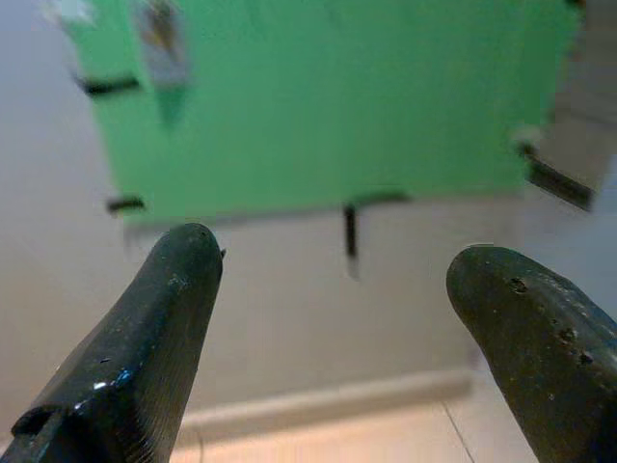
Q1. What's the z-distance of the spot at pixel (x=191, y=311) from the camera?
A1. 0.076 metres

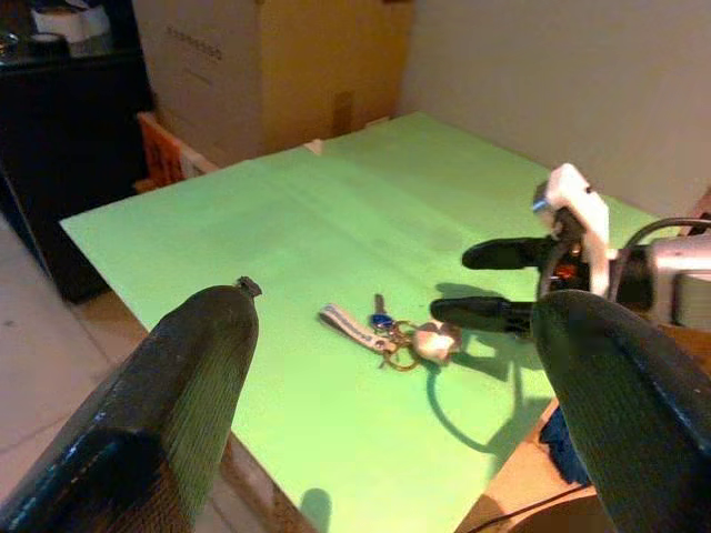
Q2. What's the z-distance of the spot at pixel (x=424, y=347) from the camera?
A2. 0.365 metres

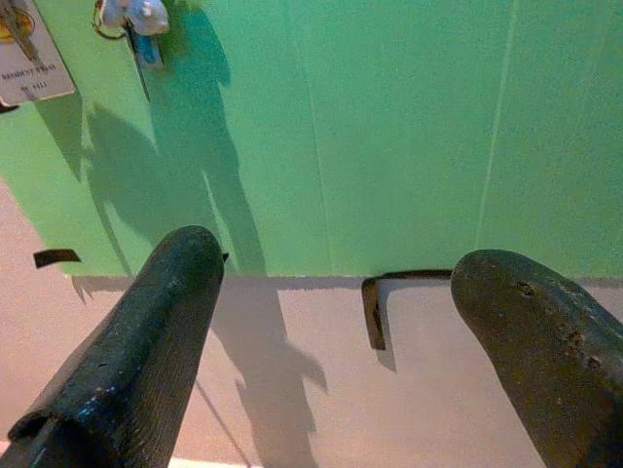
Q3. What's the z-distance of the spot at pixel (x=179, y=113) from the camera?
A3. 0.290 metres

